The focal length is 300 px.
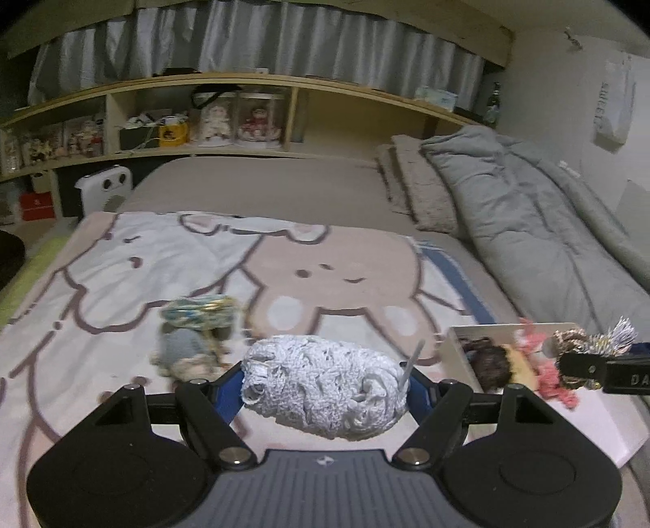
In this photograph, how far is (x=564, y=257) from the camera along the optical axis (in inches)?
20.35

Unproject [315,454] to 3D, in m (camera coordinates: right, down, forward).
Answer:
(-0.002, 0.035, 0.062)

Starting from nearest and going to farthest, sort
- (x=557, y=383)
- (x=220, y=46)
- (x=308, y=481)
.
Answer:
1. (x=308, y=481)
2. (x=557, y=383)
3. (x=220, y=46)

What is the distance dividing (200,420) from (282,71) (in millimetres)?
1389

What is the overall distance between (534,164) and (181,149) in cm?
122.4

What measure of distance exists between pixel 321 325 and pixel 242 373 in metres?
0.274

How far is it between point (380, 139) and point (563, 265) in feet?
3.278

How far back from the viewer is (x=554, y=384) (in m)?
0.318

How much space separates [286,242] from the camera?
0.547 m

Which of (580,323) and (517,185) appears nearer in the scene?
(580,323)

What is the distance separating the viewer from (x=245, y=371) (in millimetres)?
127

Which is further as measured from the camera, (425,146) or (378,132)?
(378,132)

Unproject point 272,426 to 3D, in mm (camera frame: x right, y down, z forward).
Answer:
(-51, 126, 274)

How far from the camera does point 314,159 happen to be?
101.0cm

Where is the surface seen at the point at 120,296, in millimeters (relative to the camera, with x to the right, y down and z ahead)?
(-287, -1, 356)

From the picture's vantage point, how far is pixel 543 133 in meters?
0.919

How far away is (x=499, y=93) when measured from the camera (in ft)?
3.384

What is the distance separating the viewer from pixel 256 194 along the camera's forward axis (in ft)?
2.403

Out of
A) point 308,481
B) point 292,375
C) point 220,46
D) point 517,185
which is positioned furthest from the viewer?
point 220,46

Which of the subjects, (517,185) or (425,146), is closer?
(517,185)

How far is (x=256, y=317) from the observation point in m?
0.385

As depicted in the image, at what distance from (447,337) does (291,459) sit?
35.2cm

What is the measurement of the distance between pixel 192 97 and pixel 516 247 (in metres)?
1.117
